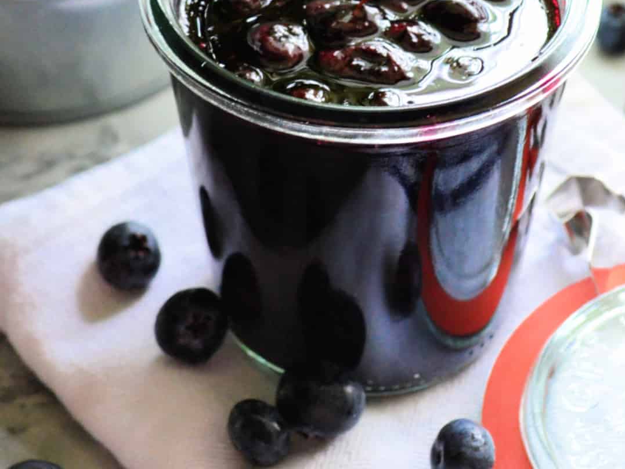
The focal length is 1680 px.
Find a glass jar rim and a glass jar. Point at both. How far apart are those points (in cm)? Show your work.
Glass jar rim: pixel (356, 116), depth ≈ 33.8 cm
Glass jar: pixel (365, 177), depth ≈ 35.6 cm
Gap in the image plane ≈ 1.3 cm
Depth gap = 35.6 − 33.8 = 1.8 cm
Distance = √(gap in the image plane² + depth gap²) = √(1.3² + 1.8²) = 2.2 cm
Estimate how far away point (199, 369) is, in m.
0.41
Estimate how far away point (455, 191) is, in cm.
36.7
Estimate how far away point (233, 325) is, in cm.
41.3
